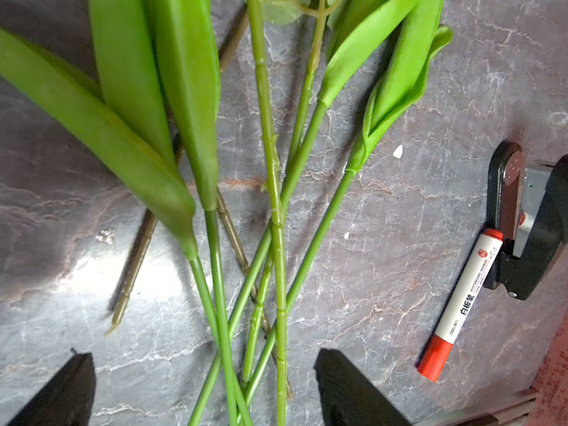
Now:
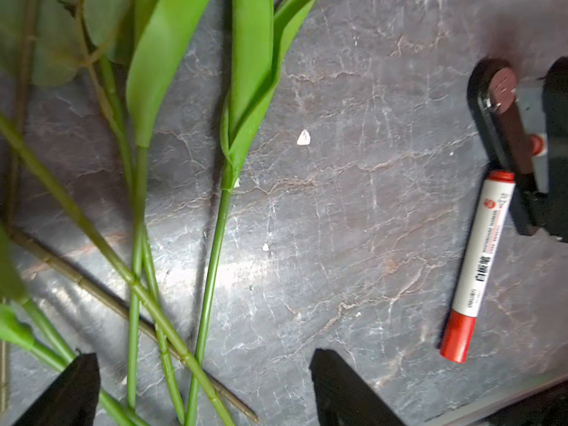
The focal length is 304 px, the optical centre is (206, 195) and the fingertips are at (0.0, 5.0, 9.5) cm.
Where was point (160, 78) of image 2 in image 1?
[364, 53]
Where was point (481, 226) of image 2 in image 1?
[472, 270]
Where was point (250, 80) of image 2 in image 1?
[400, 85]
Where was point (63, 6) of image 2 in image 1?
out of view
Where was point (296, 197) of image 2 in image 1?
[378, 199]
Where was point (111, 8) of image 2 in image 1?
out of view
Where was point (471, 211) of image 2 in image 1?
[465, 256]
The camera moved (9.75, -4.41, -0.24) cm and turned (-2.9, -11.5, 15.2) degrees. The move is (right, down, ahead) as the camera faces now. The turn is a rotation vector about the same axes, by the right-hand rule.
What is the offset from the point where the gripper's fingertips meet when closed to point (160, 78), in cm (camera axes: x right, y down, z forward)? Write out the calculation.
In image 1: (364, 53)
Lens distortion: small
Without the rotation = (364, 53) rotated by (2.9, 11.5, -15.2) degrees = (403, -37)
Disparity in x = 403 − 160 = 243 px
Pixels from centre = 403 − 206 = 197 px
Depth = (focal length × move right − pixels from centre × move ahead) / disparity = (304 × 9.75 − 197 × (-0.24)) / 243 = (2964 − (-47.28)) / 243 = 3011.28 / 243 = 12.4 cm
Right of the camera ≈ -1.8 cm
Down from the camera ≈ -4.5 cm
Offset = (right, down, depth) − fingertips = (-1.8, -4.5, 12.4) − (0.0, 5.0, 9.5) = (-1.8, -9.5, 2.9) cm
Is that point where the fingertips would close? no
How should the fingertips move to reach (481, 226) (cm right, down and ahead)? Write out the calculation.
In image 1: (472, 270)
Lens distortion: small
Without the rotation = (472, 270) rotated by (2.9, 11.5, -15.2) degrees = (614, 172)
Disparity in x = 614 − 481 = 133 px
Pixels from centre = 614 − 206 = 408 px
Depth = (focal length × move right − pixels from centre × move ahead) / disparity = (304 × 9.75 − 408 × (-0.24)) / 133 = (2964 − (-97.92)) / 133 = 3061.92 / 133 = 23.0 cm
Right of the camera ≈ 20.9 cm
Down from the camera ≈ 2.2 cm
Offset = (right, down, depth) − fingertips = (20.9, 2.2, 23.0) − (0.0, 5.0, 9.5) = (20.9, -2.8, 13.5) cm
Is that point where the fingertips would close? no
